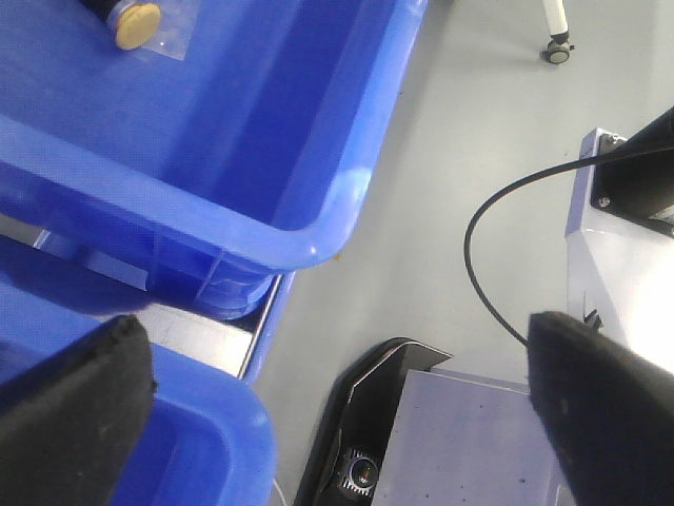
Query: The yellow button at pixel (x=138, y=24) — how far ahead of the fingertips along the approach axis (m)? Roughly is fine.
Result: 0.28
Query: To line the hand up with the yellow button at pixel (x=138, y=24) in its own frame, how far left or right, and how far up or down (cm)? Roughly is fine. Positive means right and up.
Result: (-13, 8)
